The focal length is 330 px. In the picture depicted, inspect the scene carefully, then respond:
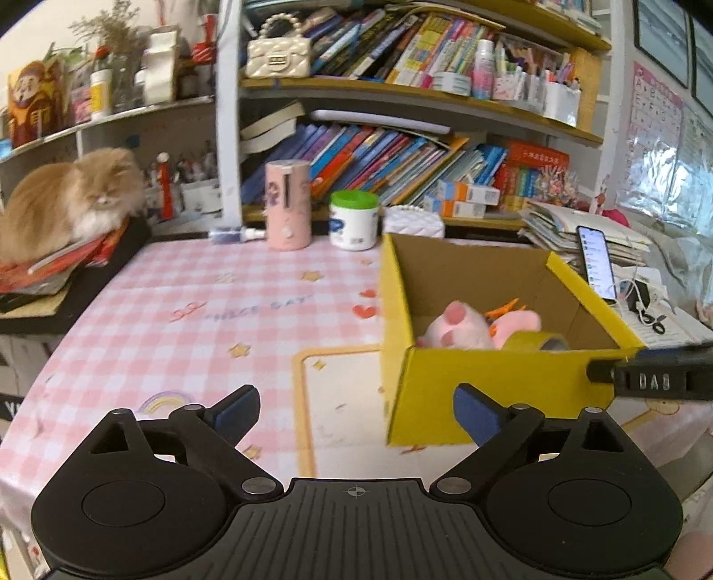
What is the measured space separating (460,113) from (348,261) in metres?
0.54

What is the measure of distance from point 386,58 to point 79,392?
0.83m

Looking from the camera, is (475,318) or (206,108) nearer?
(475,318)

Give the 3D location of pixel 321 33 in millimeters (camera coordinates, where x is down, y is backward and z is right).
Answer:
(-586, -530, -78)

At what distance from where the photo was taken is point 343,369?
0.37 metres

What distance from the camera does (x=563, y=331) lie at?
1.228 feet

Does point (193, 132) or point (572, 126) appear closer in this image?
point (572, 126)

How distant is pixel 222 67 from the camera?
47.9 centimetres

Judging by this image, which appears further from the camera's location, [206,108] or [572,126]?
[206,108]

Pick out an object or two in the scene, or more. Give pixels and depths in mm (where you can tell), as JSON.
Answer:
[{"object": "pink cylinder", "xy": [288, 203], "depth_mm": 577}, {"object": "cat", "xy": [67, 201]}, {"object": "green-lidded white jar", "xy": [354, 219], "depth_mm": 605}, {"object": "pink plush toy", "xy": [450, 330], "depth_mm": 334}, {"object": "yellow cardboard box", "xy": [504, 384], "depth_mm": 241}]

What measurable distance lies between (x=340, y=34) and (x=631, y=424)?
0.85m

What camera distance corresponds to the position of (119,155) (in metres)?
0.47

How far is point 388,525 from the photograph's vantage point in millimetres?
49

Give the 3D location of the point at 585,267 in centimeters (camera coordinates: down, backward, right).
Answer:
(-8.0, -53.8, 44.3)

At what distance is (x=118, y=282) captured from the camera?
0.50 m

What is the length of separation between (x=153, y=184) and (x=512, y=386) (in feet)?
3.07

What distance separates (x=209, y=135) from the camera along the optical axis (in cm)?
77.4

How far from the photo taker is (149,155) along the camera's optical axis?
2.562ft
